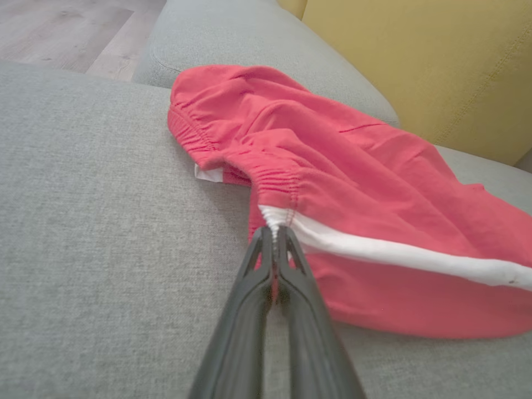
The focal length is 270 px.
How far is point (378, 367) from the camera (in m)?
0.128
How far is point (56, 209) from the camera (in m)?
0.137
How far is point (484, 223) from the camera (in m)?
0.202
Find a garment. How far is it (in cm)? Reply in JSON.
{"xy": [362, 210], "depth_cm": 14.0}
